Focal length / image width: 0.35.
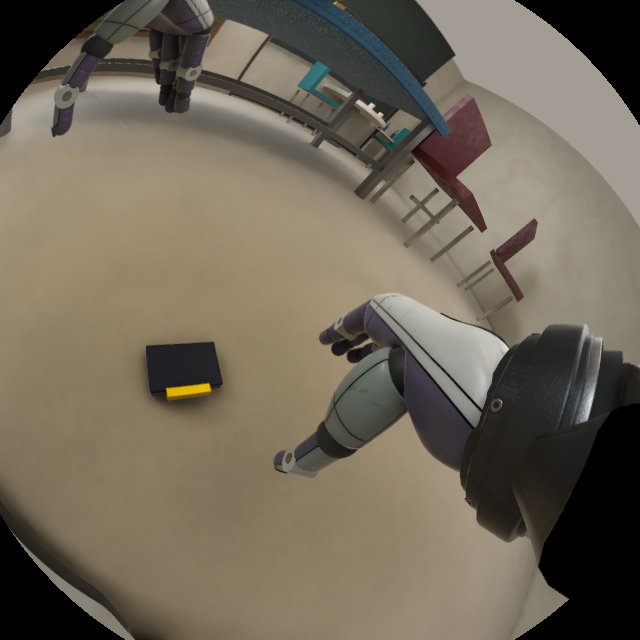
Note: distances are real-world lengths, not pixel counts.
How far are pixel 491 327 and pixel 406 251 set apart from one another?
1958 millimetres

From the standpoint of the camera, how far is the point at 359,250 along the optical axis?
769 mm

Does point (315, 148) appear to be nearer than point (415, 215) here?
Yes

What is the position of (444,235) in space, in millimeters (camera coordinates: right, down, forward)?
(1700, -1154, 2611)

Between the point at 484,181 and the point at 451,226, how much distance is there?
33.76 inches

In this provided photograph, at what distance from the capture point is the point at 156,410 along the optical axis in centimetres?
20.5

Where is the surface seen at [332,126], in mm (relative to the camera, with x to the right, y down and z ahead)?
(106, -1646, 1422)

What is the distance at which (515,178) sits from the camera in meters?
1.69

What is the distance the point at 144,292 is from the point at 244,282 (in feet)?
0.59

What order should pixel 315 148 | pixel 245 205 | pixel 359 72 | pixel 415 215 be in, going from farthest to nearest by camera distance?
pixel 415 215, pixel 315 148, pixel 359 72, pixel 245 205

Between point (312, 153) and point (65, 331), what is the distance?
5.694 feet

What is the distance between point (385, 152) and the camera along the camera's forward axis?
10.242 ft

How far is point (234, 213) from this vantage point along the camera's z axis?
0.47 m

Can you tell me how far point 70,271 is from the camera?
184 millimetres

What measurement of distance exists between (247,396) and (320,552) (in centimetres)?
26.6

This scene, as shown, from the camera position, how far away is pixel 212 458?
21.6 centimetres

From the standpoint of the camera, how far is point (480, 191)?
211.4cm

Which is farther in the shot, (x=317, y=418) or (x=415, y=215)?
(x=415, y=215)

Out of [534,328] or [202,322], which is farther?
[534,328]

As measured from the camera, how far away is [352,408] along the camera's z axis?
0.269ft

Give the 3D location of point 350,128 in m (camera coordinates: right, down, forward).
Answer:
(0.467, -2.930, 2.558)

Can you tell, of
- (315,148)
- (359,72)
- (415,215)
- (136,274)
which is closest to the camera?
(136,274)

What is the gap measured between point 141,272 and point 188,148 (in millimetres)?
584
